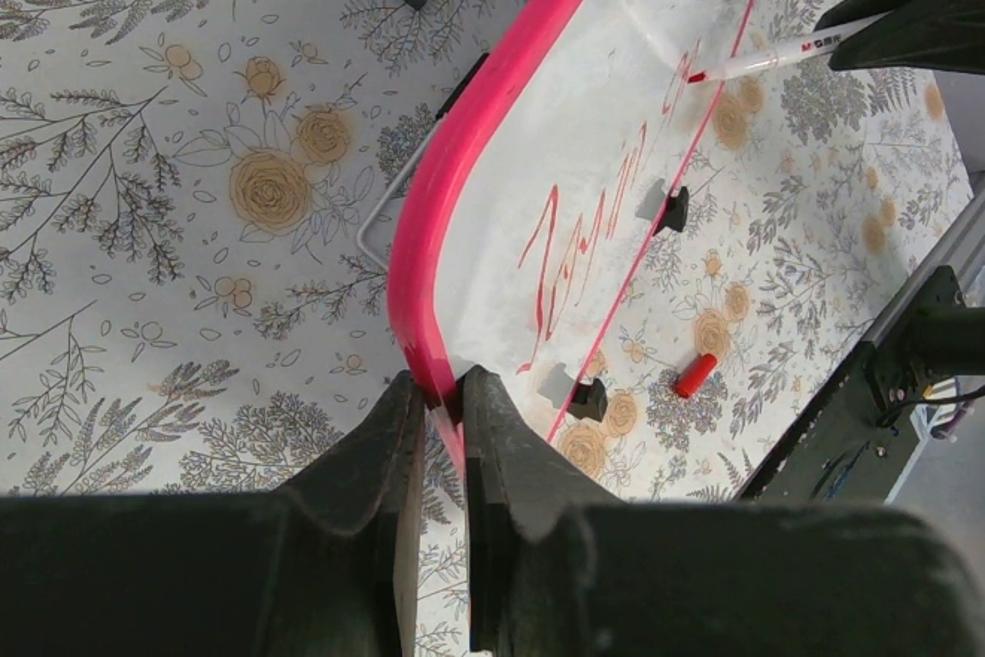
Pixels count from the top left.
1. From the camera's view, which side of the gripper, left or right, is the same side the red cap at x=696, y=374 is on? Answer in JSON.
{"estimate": "right"}
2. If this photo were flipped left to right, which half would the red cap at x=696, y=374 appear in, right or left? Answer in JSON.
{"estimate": "left"}
